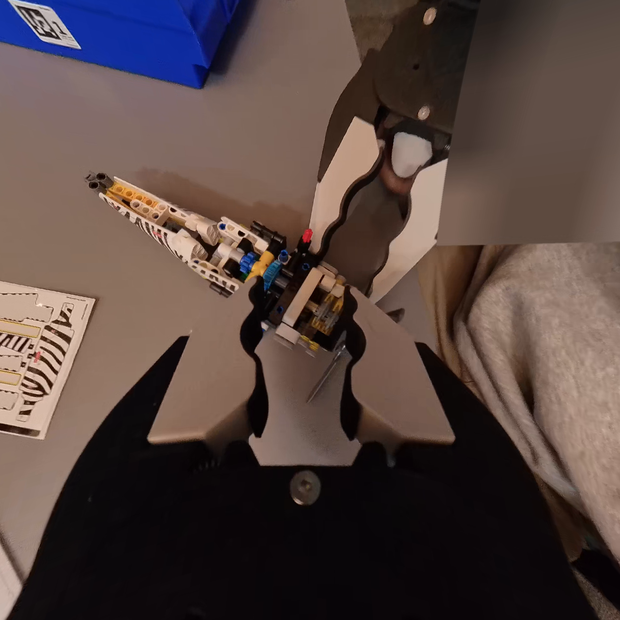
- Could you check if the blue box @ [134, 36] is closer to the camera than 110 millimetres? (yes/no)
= no
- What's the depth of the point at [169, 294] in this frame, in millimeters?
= 214
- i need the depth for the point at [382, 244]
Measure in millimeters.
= 235
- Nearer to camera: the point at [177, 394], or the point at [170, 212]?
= point at [177, 394]
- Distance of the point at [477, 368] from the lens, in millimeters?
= 255
